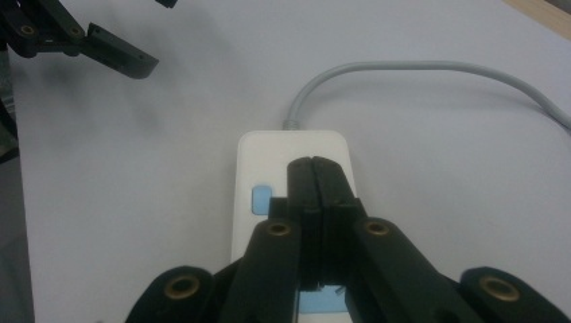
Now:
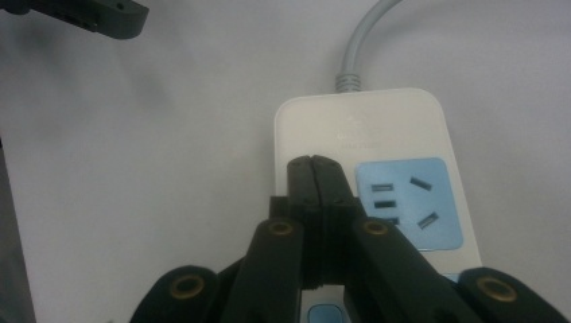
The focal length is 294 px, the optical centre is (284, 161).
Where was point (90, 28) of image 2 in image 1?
[118, 72]
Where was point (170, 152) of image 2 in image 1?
[158, 164]
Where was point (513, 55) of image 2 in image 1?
[401, 119]
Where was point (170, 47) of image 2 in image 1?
[166, 91]
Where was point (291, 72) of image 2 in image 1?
[254, 116]
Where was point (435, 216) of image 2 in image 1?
hidden
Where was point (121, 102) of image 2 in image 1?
[124, 126]
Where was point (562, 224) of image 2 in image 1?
[423, 225]
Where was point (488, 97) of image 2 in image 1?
[384, 143]
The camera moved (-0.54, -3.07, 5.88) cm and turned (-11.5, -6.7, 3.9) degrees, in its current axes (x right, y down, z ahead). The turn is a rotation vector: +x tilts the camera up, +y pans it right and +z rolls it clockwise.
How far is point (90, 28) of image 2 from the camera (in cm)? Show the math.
Match in image 1: (118, 72)
Lens distortion: small
With the camera's turn undone = (118, 72) rotated by (11.5, 6.7, -3.9) degrees = (142, 21)
Shift in x = 142 - 90 = 52 px
Pixels from centre = 142 - 284 = -142 px
Depth = (focal length * move right - pixels from centre * move ahead) / shift = (294 * (-0.54) - (-142) * 5.88) / 52 = (-158.76 - (-834.96)) / 52 = 676.2 / 52 = 13.0 cm
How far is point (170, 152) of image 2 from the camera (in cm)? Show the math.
Match in image 1: (158, 164)
Lens distortion: small
With the camera's turn undone = (158, 164) rotated by (11.5, 6.7, -3.9) degrees = (194, 113)
Shift in y = 113 - 152 = -39 px
Pixels from centre = 113 - 161 = -48 px
Depth = (focal length * move down - pixels from centre * move ahead) / shift = (294 * (-3.07) - (-48) * 5.88) / (-39) = (-902.58 - (-282.24)) / (-39) = -620.34 / (-39) = 15.9 cm
